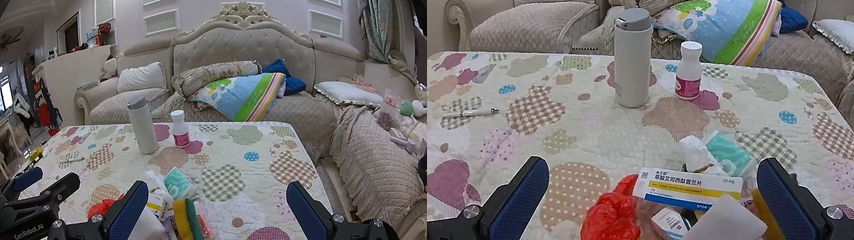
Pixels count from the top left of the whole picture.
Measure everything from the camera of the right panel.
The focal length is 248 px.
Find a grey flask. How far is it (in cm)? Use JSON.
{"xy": [632, 57], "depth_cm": 40.1}
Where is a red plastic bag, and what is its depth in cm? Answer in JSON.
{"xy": [611, 226], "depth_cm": 21.6}
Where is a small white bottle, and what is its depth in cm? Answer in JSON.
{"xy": [690, 71], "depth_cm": 45.6}
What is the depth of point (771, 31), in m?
1.070
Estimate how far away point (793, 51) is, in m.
1.053
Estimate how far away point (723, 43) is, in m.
1.020
